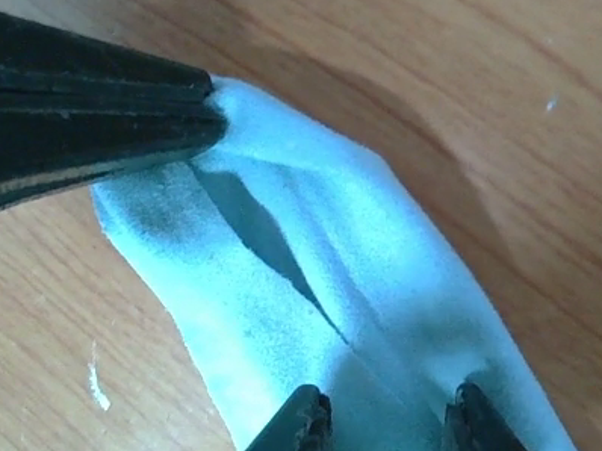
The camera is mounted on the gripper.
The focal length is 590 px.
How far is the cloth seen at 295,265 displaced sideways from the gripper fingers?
Left 16 mm

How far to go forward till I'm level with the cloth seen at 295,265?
14 mm

